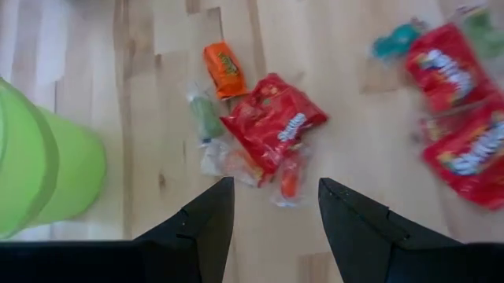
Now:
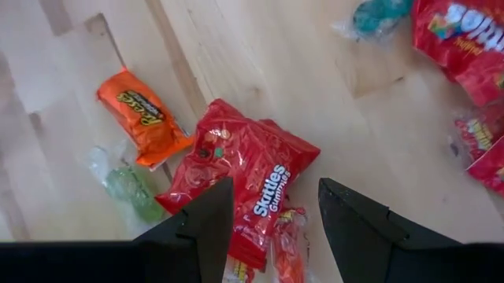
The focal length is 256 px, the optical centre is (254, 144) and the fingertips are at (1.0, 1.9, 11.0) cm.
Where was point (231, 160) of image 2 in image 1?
[273, 106]
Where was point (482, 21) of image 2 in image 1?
[449, 62]
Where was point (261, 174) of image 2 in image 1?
[289, 116]
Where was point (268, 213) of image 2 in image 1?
[287, 140]
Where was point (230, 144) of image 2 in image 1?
[275, 97]
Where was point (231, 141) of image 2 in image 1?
[275, 96]
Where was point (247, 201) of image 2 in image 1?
[275, 129]
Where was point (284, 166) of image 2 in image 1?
[304, 115]
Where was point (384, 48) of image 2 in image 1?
[389, 68]
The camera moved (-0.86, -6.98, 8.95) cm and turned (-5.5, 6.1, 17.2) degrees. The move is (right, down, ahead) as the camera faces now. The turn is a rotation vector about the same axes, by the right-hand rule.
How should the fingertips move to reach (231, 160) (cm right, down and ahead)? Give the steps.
In image 1: (273, 106)
Lens distortion: small
Without the rotation = (273, 106) rotated by (5.5, -6.1, -17.2) degrees = (230, 81)
Disparity in y = 81 - 160 = -79 px
Pixels from centre = 81 - 144 = -63 px
Depth = (focal length * move down - pixels from centre * move ahead) / disparity = (256 * (-6.98) - (-63) * 8.95) / (-79) = (-1786.88 - (-563.85)) / (-79) = -1223.03 / (-79) = 15.5 cm
Right of the camera = (x - centre x) * depth / focal length = (231 - 254) * 15.5 / 256 = -1.4 cm
Down from the camera = (y - centre y) * depth / focal length = (160 - 144) * 15.5 / 256 = 1.0 cm
From the fingertips = (right, down, depth) - fingertips = (-1.4, 1.0, 15.5) - (1.0, 1.9, 11.0) = (-2.4, -0.9, 4.5) cm
Between the fingers? no
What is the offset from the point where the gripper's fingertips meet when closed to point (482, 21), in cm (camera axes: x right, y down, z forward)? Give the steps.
In image 1: (449, 62)
Lens distortion: small
Without the rotation = (449, 62) rotated by (5.5, -6.1, -17.2) degrees = (382, -9)
Disparity in x = 382 - 482 = -100 px
Pixels from centre = 382 - 254 = 128 px
Depth = (focal length * move right - pixels from centre * move ahead) / disparity = (256 * (-0.86) - 128 * 8.95) / (-100) = (-220.16 - 1145.6) / (-100) = -1365.76 / (-100) = 13.7 cm
Right of the camera ≈ 12.4 cm
Down from the camera ≈ -6.6 cm
From the fingertips = (right, down, depth) - fingertips = (12.4, -6.6, 13.7) - (1.0, 1.9, 11.0) = (11.4, -8.5, 2.7) cm
Between the fingers? no
